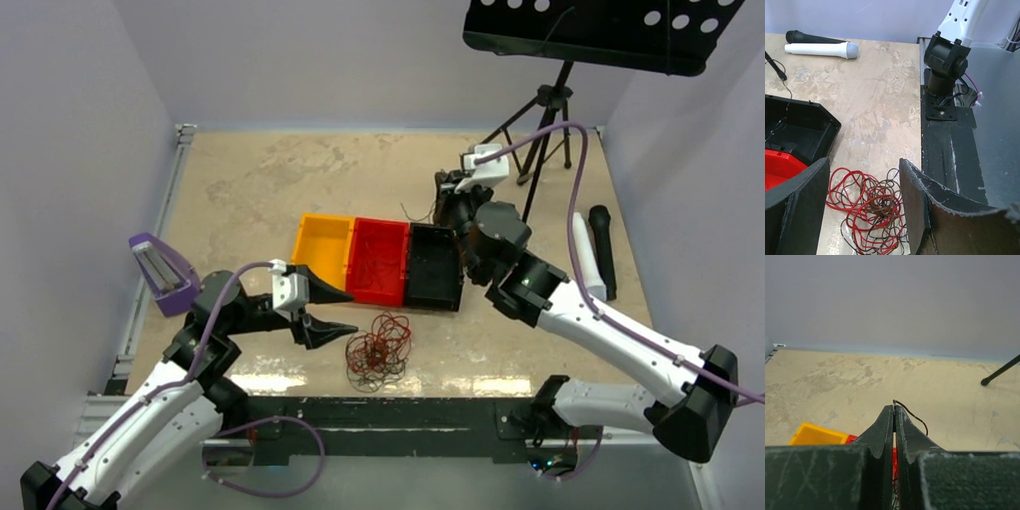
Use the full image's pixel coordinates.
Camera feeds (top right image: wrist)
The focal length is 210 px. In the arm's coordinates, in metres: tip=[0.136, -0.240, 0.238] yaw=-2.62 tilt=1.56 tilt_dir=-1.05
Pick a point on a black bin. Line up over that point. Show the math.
Black bin: at (782, 128)
Spot straight below the gripper: (871, 241)
Offset right in the picture ≈ -0.201 m
Offset up in the picture ≈ 0.228 m
Picture right, in the arm's axes = (cos(yaw), sin(yaw)) = (cos(-2.62), sin(-2.62)) = (-0.867, -0.498)
Picture up, in the arm's axes = (-sin(yaw), cos(yaw)) = (0.498, -0.867)
Move = offset right × picture right + offset up × picture up = -0.201 × (-0.867, -0.498) + 0.228 × (0.498, -0.867) = (0.288, -0.098) m
Goal = tip + move = (0.136, -0.240) + (0.288, -0.098) = (0.424, -0.338) m
Length of the move = √(0.288² + (-0.098)²) = 0.304 m
Lined up to begin with (within 0.02 m)? 0.304 ≥ 0.02, so no
